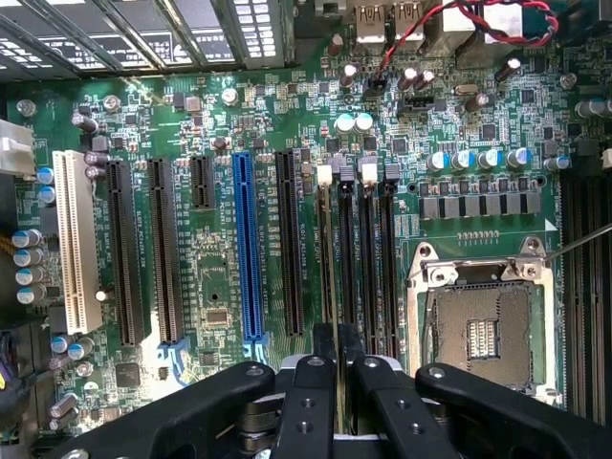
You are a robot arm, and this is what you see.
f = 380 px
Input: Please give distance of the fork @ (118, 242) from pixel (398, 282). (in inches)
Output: The camera can't see the fork from here.
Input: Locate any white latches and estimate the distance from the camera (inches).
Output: (324, 175), 6.8 in
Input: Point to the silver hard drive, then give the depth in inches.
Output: I don't see a silver hard drive.
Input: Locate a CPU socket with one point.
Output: (483, 330)
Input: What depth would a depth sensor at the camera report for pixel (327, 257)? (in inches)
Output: The depth is 7.5 in.
